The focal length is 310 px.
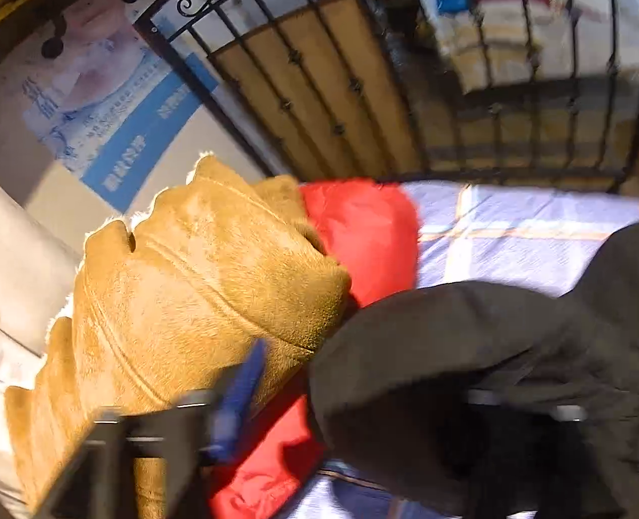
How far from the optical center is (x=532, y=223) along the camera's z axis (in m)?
0.336

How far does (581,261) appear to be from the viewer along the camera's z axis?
27.6 cm

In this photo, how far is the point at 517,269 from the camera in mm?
320

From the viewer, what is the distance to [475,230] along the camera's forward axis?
1.226ft

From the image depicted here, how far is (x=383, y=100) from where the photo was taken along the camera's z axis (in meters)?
0.756

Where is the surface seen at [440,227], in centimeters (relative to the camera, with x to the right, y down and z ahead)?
(16.6, -4.4, 40.2)

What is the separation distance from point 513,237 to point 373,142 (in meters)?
0.652

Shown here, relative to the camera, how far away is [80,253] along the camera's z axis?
0.372 m

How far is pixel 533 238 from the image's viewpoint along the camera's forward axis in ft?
1.071

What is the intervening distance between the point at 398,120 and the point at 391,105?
0.051m

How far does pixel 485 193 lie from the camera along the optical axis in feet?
1.300

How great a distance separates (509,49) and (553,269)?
1029 mm

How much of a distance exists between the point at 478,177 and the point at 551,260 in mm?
655

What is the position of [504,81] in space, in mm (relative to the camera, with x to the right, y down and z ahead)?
(714, -699, 907)

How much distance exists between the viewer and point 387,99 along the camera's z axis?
750 mm

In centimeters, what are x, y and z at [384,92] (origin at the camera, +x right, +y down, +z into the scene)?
(16.9, -44.8, 73.4)
